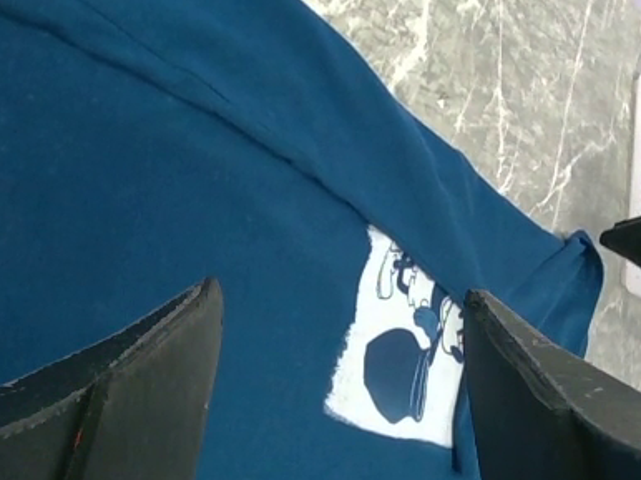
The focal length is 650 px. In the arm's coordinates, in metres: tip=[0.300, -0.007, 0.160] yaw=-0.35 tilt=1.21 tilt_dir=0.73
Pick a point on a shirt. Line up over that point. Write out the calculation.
Shirt: at (87, 186)
Where the gripper would land: (49, 289)
Offset right in the image: about 0.013 m
Offset up in the image: about 0.040 m
Image right, in the arm's axes = (cos(yaw), sin(yaw)) = (cos(-0.35), sin(-0.35)) = (0.939, -0.343)
Image up, in the arm's axes = (-sin(yaw), cos(yaw)) = (0.343, 0.939)
Move = offset right * image right + offset up * image up = 0.013 * (0.939, -0.343) + 0.040 * (0.343, 0.939) = (0.026, 0.033) m
Target = tip + move = (0.300, -0.007) + (0.026, 0.033) = (0.326, 0.026) m
Length of the move = sqrt(0.026^2 + 0.033^2) = 0.042 m
Lined up to begin with (within 0.02 m)? 0.042 >= 0.02, so no
